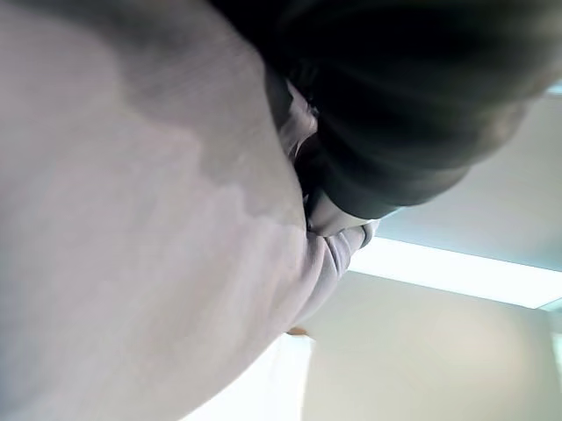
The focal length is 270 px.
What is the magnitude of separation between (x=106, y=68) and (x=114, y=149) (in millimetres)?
21

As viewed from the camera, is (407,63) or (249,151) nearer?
(407,63)

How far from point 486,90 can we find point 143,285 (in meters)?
0.101

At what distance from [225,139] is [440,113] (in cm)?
5.7

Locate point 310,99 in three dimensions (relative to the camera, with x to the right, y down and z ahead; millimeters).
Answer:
(8, -42, 91)

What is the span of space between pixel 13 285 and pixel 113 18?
68mm

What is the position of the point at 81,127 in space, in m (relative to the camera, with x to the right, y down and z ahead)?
(-0.053, -0.025, 0.070)

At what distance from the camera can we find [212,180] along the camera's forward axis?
0.079 meters

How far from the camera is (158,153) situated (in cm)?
6.6

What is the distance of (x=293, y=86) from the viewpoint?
0.314ft

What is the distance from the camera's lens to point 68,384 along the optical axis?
7.2 cm

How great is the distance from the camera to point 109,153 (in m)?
0.076

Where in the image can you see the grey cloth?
(131, 228)

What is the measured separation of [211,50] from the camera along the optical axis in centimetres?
7.1

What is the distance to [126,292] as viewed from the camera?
0.246 feet

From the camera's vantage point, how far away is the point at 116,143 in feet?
0.249

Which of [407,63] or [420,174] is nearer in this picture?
[407,63]
